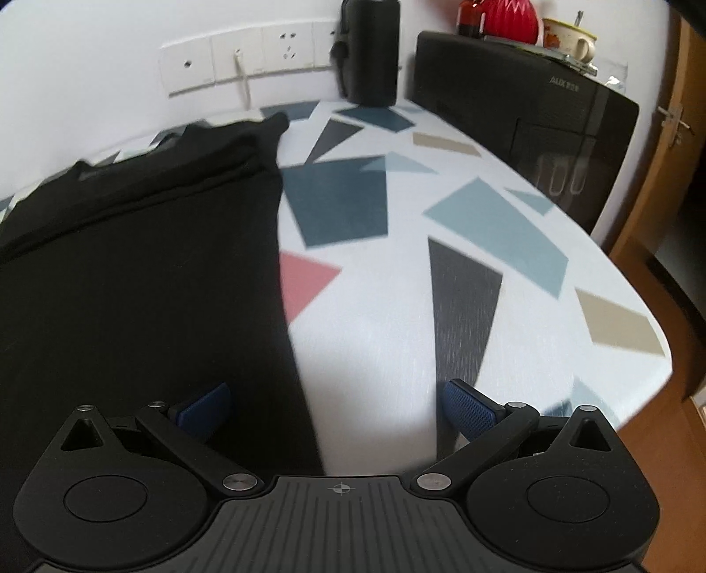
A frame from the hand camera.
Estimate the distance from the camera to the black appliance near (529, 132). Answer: Close to 30.2 centimetres.
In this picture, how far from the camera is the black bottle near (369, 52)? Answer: 38.5 centimetres from the camera.
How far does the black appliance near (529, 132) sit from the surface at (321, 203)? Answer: 27.2 centimetres
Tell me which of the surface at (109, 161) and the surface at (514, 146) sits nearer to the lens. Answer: The surface at (514, 146), I think.
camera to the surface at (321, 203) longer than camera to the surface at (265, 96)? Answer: no
